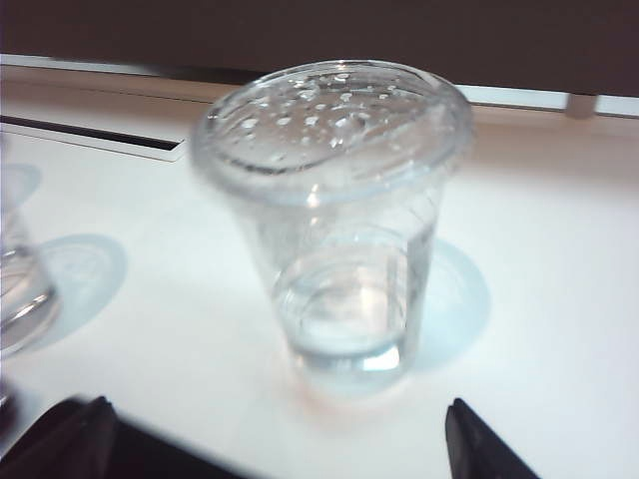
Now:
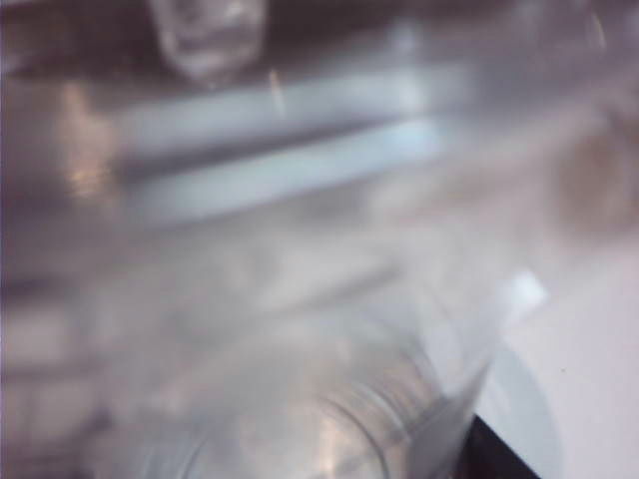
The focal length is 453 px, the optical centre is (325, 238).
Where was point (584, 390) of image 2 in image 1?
[506, 265]
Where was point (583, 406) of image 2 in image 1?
[504, 272]
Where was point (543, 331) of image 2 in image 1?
[487, 239]
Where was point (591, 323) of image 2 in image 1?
[514, 233]
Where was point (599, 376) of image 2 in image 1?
[515, 258]
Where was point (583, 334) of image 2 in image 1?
[509, 239]
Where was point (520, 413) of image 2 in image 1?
[471, 277]
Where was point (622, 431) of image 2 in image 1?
[523, 282]
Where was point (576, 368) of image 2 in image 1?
[503, 255]
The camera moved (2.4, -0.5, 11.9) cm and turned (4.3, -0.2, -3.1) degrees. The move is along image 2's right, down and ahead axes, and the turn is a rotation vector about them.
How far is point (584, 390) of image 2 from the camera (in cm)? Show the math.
In image 1: (506, 265)
Lens distortion: small
Without the rotation = (506, 265) rotated by (-4.3, 0.2, 3.1) degrees = (507, 309)
Disparity in y = 309 - 390 = -81 px
Pixels from centre = 309 - 238 = 71 px
Depth = (focal length * move down - pixels from centre * move ahead) / disparity = (453 * (-0.5) - 71 * 11.9) / (-81) = (-226.5 - 844.9) / (-81) = -1071.4 / (-81) = 13.2 cm
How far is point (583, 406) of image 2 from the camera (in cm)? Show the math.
In image 1: (504, 272)
Lens distortion: small
Without the rotation = (504, 272) rotated by (-4.3, 0.2, 3.1) degrees = (504, 316)
Disparity in y = 316 - 406 = -90 px
Pixels from centre = 316 - 238 = 78 px
Depth = (focal length * move down - pixels from centre * move ahead) / disparity = (453 * (-0.5) - 78 * 11.9) / (-90) = (-226.5 - 928.2) / (-90) = -1154.7 / (-90) = 12.8 cm
